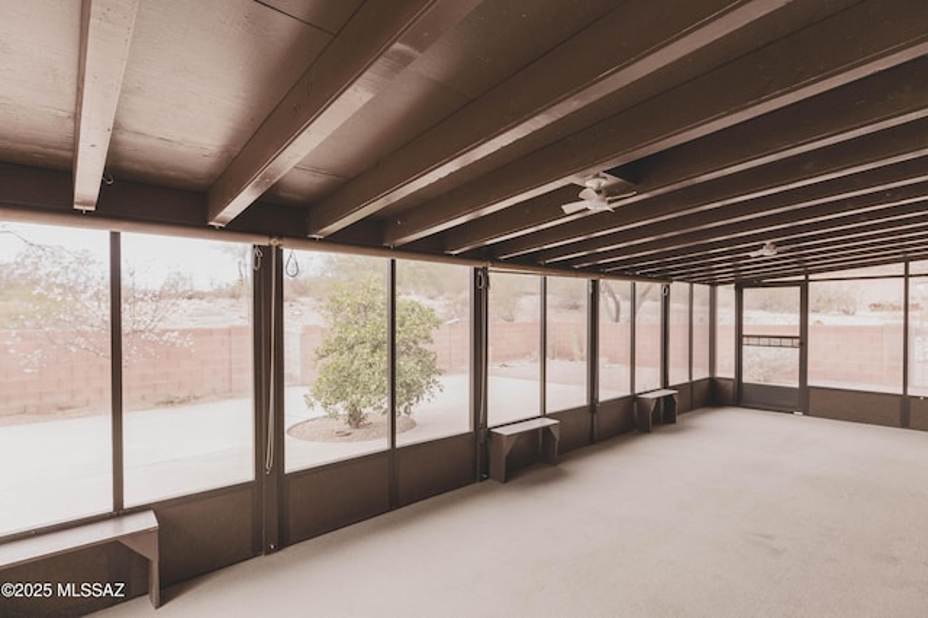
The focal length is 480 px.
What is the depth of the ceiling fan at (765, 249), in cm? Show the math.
Edge pixels: (748, 254), (778, 252)
True size ≈ 30.5 cm
Size in the image = √((778 − 748)² + (254 − 252)²) = 30 px
Depth = focal length × true size ÷ size in the image = 480 × 30.5 ÷ 30 = 488.0 cm
